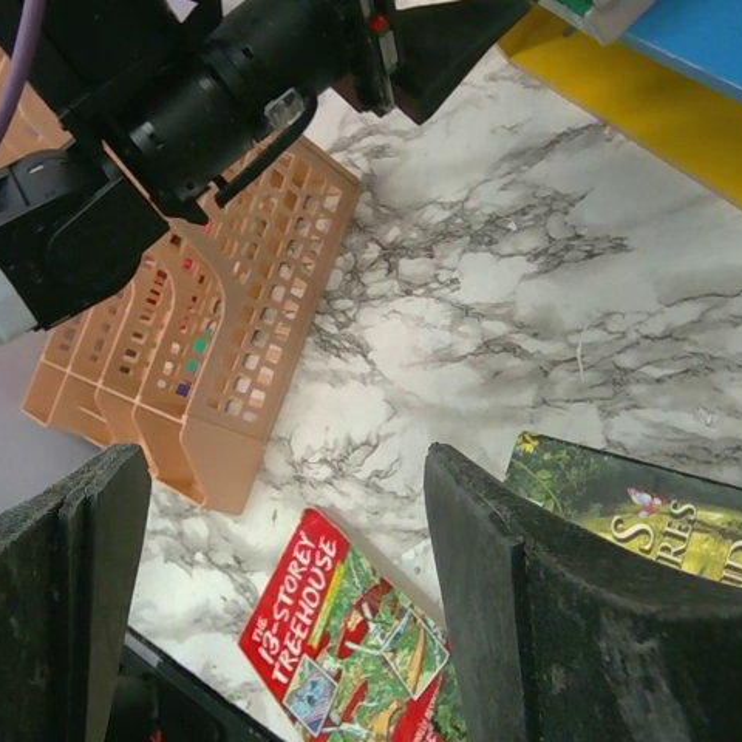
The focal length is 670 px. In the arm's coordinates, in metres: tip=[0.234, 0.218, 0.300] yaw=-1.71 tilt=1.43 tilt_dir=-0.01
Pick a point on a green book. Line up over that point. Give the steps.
Green book: at (719, 532)
Going straight down, the gripper lands at: (686, 614)
Gap right in the picture ≈ 0.045 m
Gap up in the picture ≈ 0.012 m
Picture right, in the arm's axes = (cos(yaw), sin(yaw)) = (cos(-1.71), sin(-1.71)) = (-0.139, -0.990)
Picture up, in the arm's axes = (-sin(yaw), cos(yaw)) = (0.990, -0.139)
Move = gap right * picture right + gap up * picture up = 0.045 * (-0.139, -0.990) + 0.012 * (0.990, -0.139) = (0.006, -0.046) m
Goal = tip + move = (0.234, 0.218) + (0.006, -0.046) = (0.240, 0.172) m
Length of the move = sqrt(0.006^2 + (-0.046)^2) = 0.046 m
Lined up to begin with (within 0.02 m)? 0.046 >= 0.02, so no
